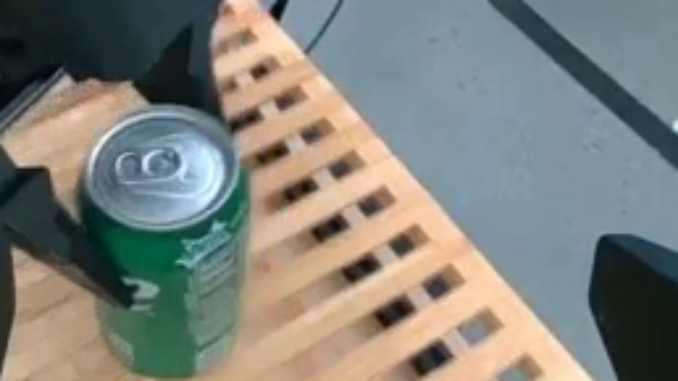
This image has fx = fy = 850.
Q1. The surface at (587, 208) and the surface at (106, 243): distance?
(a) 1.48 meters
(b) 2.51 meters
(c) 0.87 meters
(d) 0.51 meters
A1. (a) 1.48 meters

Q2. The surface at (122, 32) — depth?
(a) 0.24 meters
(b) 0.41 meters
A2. (a) 0.24 meters

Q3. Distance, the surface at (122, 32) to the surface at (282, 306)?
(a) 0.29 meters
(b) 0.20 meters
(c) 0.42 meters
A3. (b) 0.20 meters

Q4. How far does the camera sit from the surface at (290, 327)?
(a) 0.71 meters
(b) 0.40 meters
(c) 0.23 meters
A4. (b) 0.40 meters

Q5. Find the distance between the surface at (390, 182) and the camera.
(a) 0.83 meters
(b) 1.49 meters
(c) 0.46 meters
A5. (c) 0.46 meters

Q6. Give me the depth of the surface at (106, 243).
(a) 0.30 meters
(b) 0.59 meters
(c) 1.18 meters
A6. (a) 0.30 meters

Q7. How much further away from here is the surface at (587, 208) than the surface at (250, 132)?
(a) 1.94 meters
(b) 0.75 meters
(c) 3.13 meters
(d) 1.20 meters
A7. (d) 1.20 meters

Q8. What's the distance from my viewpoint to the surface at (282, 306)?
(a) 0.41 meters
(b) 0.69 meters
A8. (a) 0.41 meters

